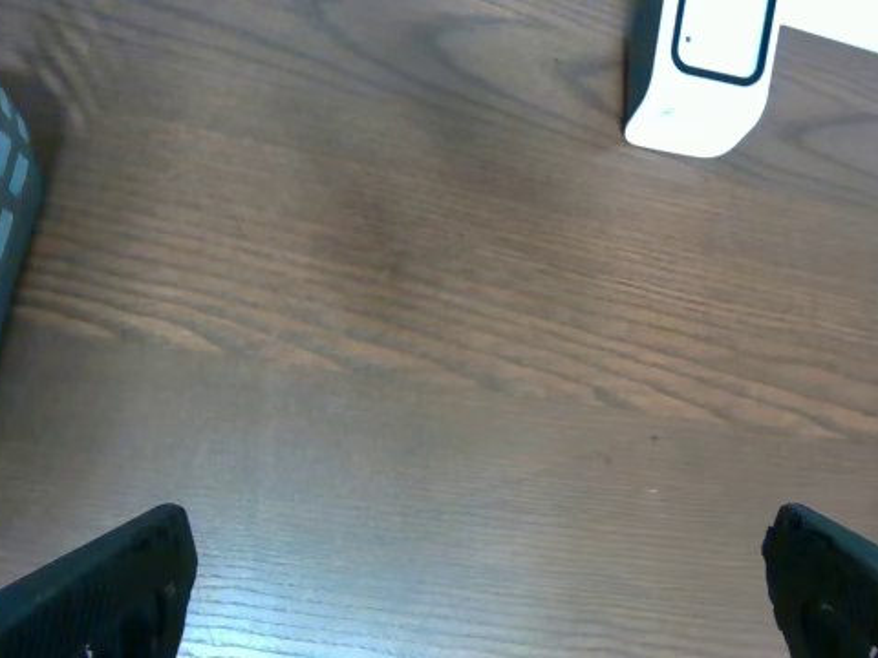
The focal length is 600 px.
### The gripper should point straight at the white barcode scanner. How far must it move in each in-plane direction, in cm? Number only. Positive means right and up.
[15, 7]

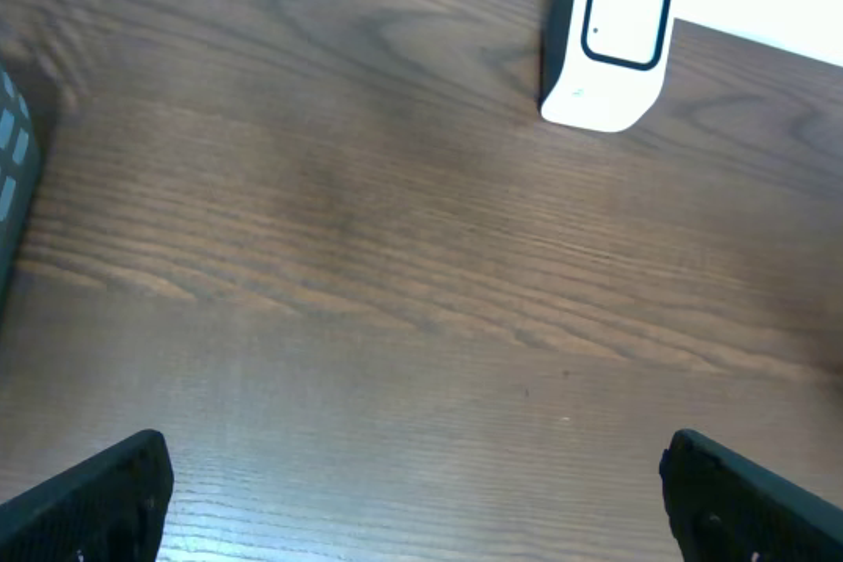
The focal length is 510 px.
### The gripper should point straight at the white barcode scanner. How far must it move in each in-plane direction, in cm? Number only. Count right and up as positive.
[15, 7]

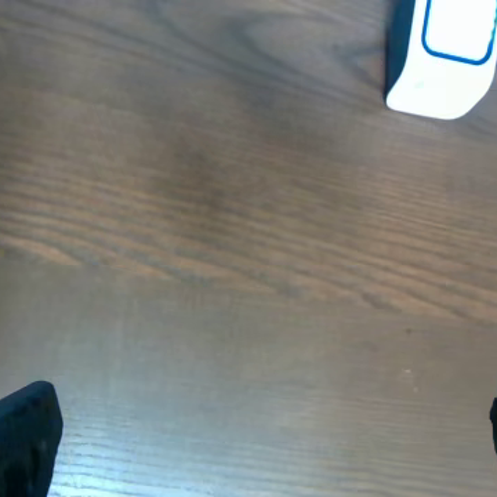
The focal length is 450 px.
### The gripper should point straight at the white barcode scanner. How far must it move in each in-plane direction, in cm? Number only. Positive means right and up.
[15, 7]

